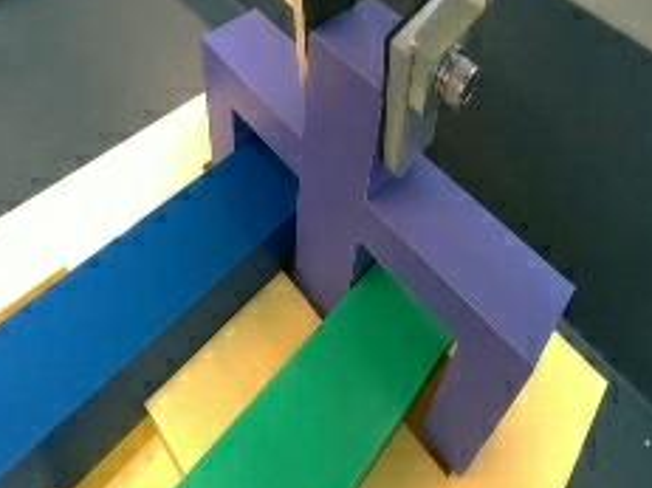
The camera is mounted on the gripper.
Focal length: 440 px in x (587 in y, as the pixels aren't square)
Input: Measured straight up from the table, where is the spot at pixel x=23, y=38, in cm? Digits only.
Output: 0.0
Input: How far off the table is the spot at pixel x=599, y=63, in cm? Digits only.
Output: 10.4
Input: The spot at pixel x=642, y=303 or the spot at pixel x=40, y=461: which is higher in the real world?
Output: spot at pixel x=40, y=461
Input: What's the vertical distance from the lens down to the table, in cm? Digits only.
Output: 22.7
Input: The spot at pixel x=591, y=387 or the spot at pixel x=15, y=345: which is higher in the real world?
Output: spot at pixel x=15, y=345
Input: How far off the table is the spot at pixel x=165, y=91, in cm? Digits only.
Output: 0.0
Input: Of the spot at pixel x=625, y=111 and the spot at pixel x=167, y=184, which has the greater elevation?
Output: spot at pixel x=625, y=111
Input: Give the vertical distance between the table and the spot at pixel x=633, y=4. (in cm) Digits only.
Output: 20.0
